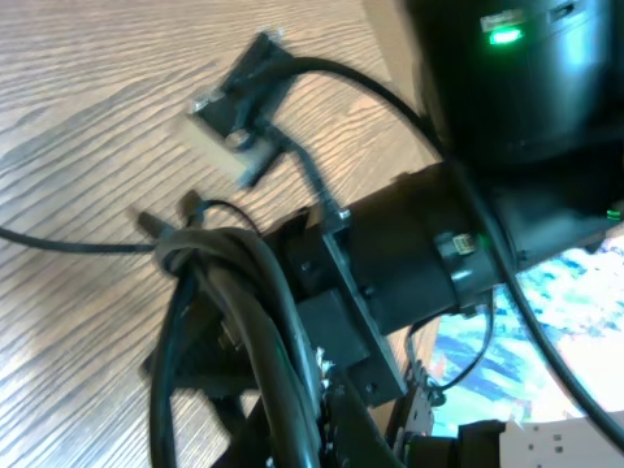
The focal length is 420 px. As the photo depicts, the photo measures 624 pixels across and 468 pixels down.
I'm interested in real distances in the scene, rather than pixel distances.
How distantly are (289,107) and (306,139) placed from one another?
45 mm

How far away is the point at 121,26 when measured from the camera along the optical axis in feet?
1.12

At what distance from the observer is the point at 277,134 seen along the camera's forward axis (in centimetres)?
16.1

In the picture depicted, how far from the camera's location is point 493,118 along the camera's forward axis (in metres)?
0.13

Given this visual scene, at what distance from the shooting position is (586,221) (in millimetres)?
152

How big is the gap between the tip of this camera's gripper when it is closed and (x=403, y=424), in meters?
0.51

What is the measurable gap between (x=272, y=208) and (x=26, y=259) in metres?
0.24

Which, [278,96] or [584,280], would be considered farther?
[584,280]

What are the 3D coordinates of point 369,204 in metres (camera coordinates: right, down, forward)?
(0.023, -0.011, 0.166)

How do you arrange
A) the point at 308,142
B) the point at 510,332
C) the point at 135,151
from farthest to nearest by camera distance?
the point at 510,332 > the point at 308,142 > the point at 135,151

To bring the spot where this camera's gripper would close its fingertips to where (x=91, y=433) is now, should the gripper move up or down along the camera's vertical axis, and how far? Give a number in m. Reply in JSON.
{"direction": "down", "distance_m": 0.090}

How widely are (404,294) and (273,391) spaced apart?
93mm

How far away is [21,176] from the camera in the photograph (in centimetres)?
25.9

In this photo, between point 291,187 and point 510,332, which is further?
point 510,332

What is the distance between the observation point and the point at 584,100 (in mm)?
127

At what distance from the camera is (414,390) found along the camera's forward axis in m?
0.59

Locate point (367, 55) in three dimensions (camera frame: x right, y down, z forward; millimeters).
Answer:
(101, -326, 768)

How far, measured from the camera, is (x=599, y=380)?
39.30 inches

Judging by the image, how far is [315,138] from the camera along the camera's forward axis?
1.813ft

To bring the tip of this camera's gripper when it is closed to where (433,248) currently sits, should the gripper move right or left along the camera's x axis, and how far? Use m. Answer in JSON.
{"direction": "right", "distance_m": 0.043}

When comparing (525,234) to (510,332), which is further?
(510,332)

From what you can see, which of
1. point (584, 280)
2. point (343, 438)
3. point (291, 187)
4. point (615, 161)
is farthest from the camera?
point (584, 280)

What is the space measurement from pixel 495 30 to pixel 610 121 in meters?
0.05

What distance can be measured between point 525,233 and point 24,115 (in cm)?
29.4

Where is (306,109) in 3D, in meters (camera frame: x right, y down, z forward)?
(-0.008, -0.161, 0.549)

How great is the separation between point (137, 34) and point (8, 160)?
6.32 inches

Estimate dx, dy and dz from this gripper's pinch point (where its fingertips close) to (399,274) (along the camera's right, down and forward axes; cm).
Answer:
(3.1, -1.9, 5.9)
